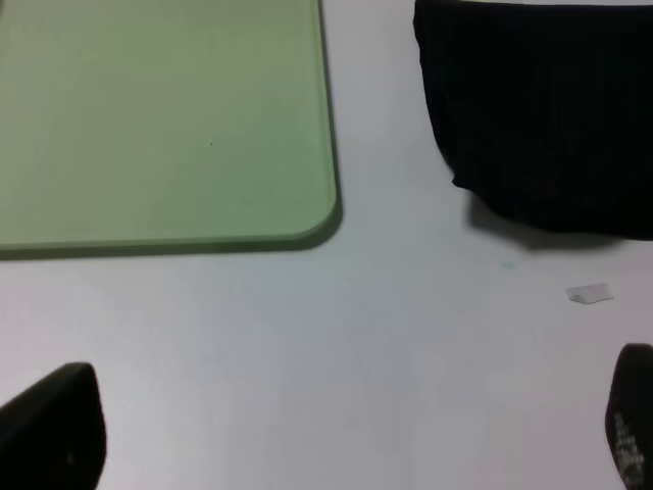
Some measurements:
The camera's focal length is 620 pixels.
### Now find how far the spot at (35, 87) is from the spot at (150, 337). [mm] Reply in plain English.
Looks like 227mm.

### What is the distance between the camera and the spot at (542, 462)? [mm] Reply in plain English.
Roughly 351mm from the viewpoint.

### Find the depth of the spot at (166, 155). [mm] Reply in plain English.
The spot at (166, 155) sits about 445mm away.

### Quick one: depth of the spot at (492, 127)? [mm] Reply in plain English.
About 434mm.

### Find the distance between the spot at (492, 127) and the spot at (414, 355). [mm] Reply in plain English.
170mm or so.

